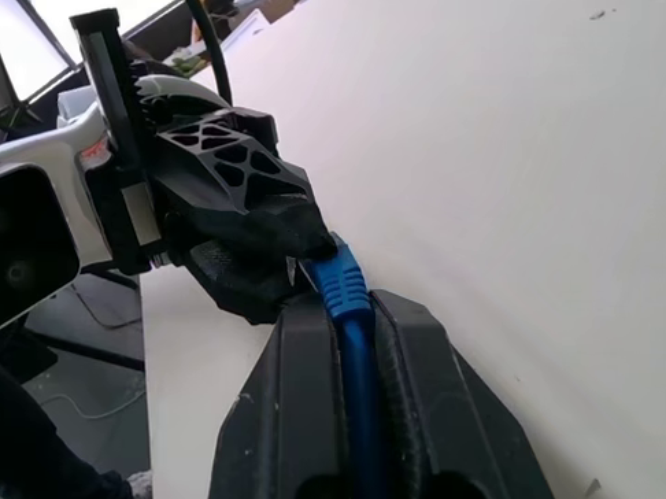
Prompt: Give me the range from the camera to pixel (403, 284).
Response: 25.4 centimetres

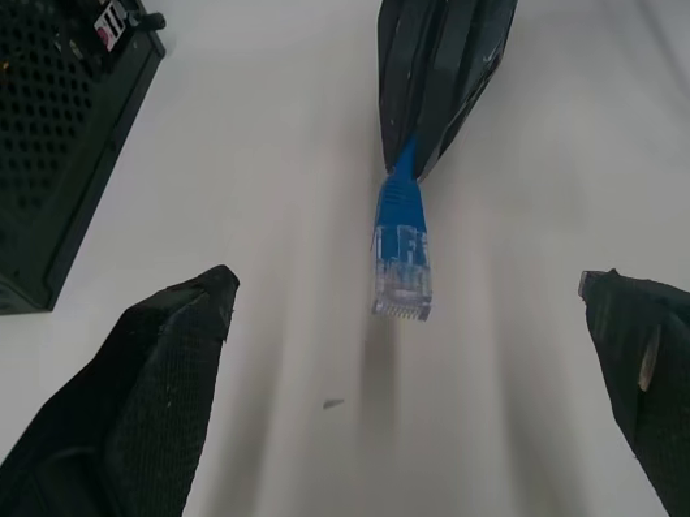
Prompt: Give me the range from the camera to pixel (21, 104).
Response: 19.9 centimetres

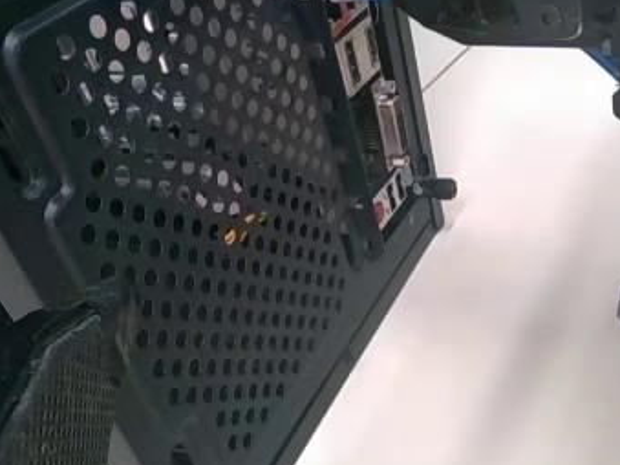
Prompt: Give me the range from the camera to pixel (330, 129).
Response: 24.1 centimetres

